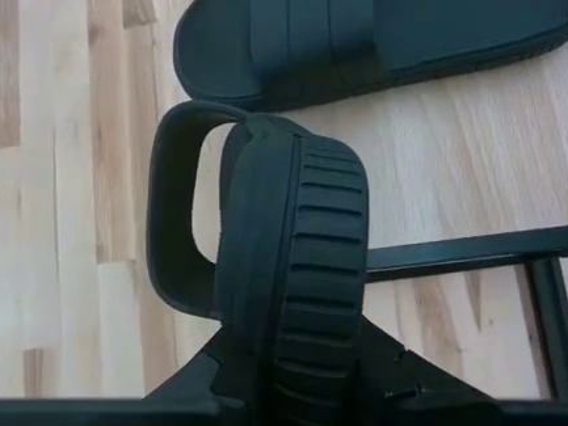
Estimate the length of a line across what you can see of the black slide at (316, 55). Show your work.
Physical size ≈ 21.1 cm
Edge pixels: (175, 55), (534, 55)
Apparent size = 534 - 175 = 359 px
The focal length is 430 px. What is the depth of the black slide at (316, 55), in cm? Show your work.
Depth = focal length · physical size / apparent size = 430 · 21.1 / 359 = 25.3 cm
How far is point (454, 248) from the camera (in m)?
0.232
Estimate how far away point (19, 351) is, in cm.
44.0
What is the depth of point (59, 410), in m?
0.035
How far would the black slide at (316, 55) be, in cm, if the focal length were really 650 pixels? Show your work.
Depth = focal length · physical size / apparent size = 650 · 21.1 / 359 = 38.2 cm
